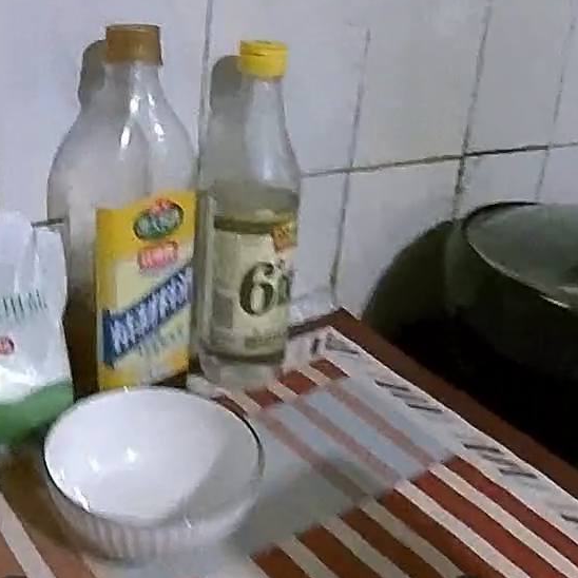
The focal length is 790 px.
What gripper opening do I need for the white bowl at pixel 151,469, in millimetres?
118
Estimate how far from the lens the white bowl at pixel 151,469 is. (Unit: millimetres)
463
